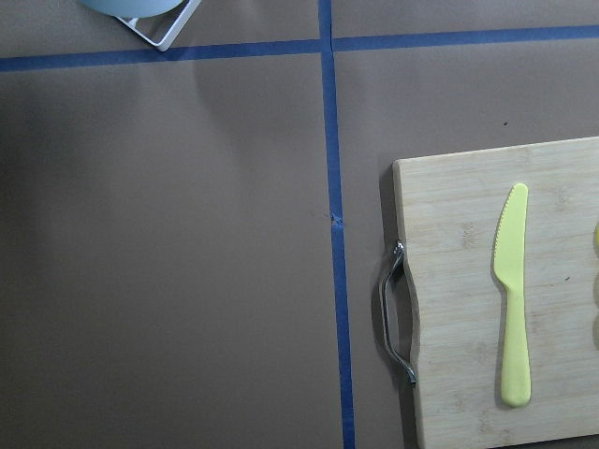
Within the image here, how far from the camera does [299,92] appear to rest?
335 millimetres

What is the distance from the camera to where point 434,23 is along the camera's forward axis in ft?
1.098

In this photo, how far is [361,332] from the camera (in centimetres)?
35.1

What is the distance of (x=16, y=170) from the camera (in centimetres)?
33.1

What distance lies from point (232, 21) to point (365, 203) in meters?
0.172

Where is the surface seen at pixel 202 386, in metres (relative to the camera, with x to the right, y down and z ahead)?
(-0.078, 0.128, 0.350)

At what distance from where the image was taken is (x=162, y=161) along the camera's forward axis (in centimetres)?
33.5

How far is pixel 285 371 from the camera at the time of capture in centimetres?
35.2

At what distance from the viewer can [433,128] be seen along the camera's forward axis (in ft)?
1.118

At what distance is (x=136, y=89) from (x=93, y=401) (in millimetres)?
248

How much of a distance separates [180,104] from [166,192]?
2.68 inches

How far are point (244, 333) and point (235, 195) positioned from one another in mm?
111

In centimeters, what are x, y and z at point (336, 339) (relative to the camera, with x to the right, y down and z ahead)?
(2.9, 9.0, 35.1)

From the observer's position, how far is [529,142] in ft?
1.129

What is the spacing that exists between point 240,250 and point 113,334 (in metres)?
0.120

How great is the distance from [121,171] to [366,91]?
199 mm

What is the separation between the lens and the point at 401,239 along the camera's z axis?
13.35 inches

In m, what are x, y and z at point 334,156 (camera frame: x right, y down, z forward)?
(0.027, -0.055, 0.340)
